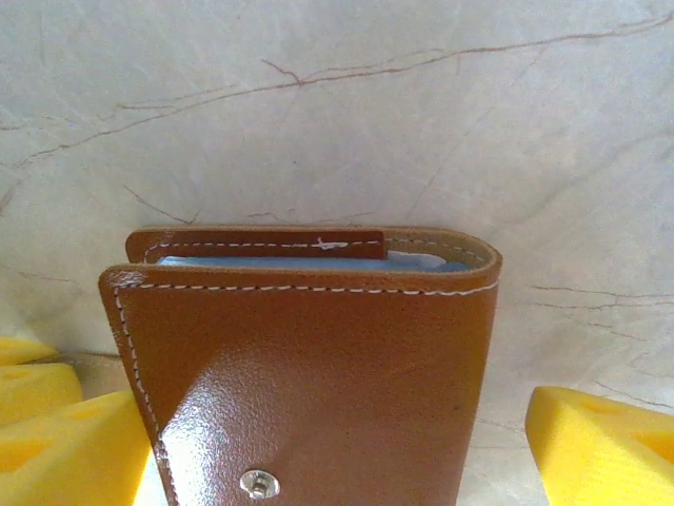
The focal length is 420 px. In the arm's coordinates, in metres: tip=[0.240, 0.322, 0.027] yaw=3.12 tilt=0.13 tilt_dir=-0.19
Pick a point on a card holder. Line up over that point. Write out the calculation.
Card holder: at (315, 390)
Going straight down, the gripper lands at: (338, 410)
Error right in the image ~ -0.003 m
Error up in the image ~ 0.013 m
Image right, in the arm's axes = (cos(yaw), sin(yaw)) = (cos(3.12), sin(3.12)) = (-1.000, 0.022)
Image up, in the arm's axes = (-sin(yaw), cos(yaw)) = (-0.022, -1.000)
Move = error right * image right + error up * image up = -0.003 * (-1.000, 0.022) + 0.013 * (-0.022, -1.000) = (0.003, -0.013) m
Target = tip + move = (0.240, 0.322) + (0.003, -0.013) = (0.243, 0.309) m
Length of the move = sqrt(0.003**2 + (-0.013)**2) = 0.013 m
Lined up already (within 0.02 m)? 0.013 < 0.02, so yes
